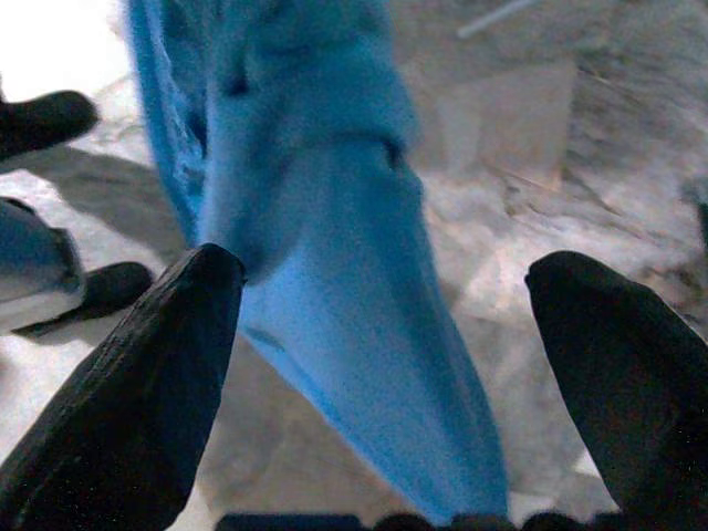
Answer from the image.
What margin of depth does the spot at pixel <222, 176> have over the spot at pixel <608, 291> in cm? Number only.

3.4

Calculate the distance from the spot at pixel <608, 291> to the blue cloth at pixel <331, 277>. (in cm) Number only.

5.2

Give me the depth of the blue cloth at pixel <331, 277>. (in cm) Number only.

9.3

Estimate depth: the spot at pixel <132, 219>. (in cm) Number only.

68.3

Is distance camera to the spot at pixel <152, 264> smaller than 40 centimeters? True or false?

False

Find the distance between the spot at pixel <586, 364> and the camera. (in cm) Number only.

8.2

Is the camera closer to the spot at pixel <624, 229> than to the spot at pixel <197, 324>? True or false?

False

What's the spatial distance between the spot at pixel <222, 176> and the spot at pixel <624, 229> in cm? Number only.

107.8

